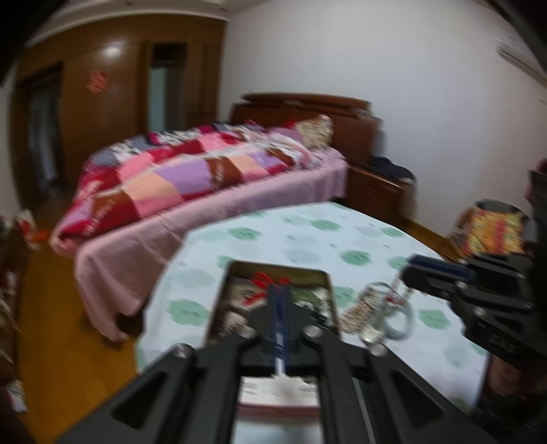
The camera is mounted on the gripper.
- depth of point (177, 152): 1.017 meters
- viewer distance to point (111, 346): 0.655 meters
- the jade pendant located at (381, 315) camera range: 0.247 meters
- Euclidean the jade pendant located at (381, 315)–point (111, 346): 1.083 meters
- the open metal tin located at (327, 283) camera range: 0.297 meters
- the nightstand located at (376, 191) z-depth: 1.532 meters
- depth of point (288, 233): 0.447 meters
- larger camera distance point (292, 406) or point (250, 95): point (250, 95)
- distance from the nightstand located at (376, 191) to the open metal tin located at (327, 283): 1.496 meters
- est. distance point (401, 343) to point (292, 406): 0.198 meters
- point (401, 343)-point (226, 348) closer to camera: point (226, 348)
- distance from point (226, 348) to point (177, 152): 1.200 meters
